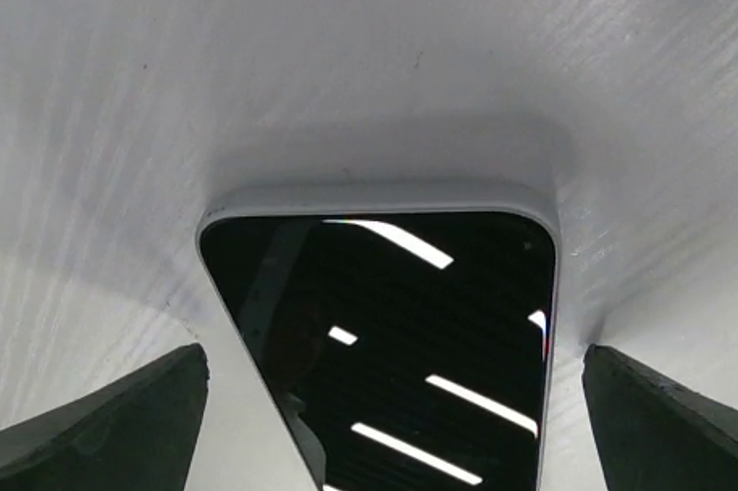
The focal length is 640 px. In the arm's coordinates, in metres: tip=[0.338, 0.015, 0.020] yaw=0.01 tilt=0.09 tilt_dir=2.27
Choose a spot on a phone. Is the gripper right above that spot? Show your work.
Phone: at (398, 357)
Spot straight below the gripper: (394, 354)
Gap right in the picture ≈ 0.001 m
Gap up in the picture ≈ -0.001 m
Picture right, in the arm's axes = (cos(yaw), sin(yaw)) = (cos(0.01), sin(0.01)) = (1.000, 0.010)
Picture up, in the arm's axes = (-sin(yaw), cos(yaw)) = (-0.010, 1.000)
Move = gap right × picture right + gap up × picture up = 0.001 × (1.000, 0.010) + (-0.001) × (-0.010, 1.000) = (0.001, -0.001) m
New position = tip + move = (0.338, 0.015) + (0.001, -0.001) = (0.339, 0.014) m
Distance to move = √(0.001² + (-0.001)²) = 0.001 m
Lined up (within 0.02 m)? 0.001 < 0.02, so yes
